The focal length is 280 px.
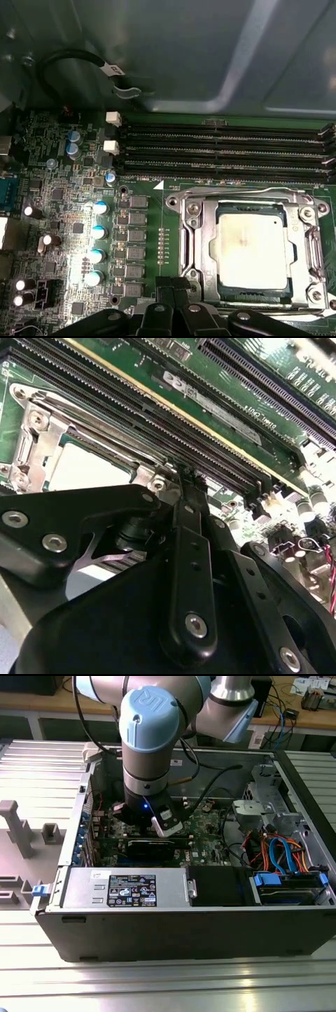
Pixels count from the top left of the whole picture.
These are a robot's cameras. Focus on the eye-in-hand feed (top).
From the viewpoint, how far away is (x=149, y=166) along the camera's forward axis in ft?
0.599

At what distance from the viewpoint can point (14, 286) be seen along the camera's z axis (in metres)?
0.157

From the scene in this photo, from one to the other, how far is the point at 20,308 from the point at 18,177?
8.1 centimetres

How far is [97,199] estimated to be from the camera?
0.176 meters

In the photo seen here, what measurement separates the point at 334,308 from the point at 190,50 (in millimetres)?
166

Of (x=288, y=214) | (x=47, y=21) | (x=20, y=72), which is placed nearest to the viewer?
(x=47, y=21)

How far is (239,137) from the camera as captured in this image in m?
0.191

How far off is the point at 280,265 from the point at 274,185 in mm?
49

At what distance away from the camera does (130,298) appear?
15.9 centimetres

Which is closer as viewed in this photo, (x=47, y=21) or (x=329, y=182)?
(x=47, y=21)

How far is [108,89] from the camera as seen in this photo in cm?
17.4

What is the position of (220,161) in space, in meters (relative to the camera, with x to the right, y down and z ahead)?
(0.034, -0.004, 0.186)

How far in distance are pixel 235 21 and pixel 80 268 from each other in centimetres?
15.6

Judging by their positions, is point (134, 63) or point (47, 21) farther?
point (134, 63)

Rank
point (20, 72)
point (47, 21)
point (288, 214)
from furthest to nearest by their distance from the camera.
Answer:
1. point (288, 214)
2. point (20, 72)
3. point (47, 21)

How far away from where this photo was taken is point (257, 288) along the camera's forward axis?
0.158 m

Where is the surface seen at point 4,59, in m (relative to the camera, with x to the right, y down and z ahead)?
(-0.080, -0.053, 0.131)

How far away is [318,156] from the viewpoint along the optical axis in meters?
0.188

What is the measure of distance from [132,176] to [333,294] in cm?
13.9

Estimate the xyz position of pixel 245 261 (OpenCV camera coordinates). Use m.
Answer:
(0.045, 0.054, 0.161)

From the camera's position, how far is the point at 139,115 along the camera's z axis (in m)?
0.195

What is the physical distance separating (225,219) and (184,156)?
48 millimetres

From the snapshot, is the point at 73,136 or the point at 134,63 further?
the point at 73,136
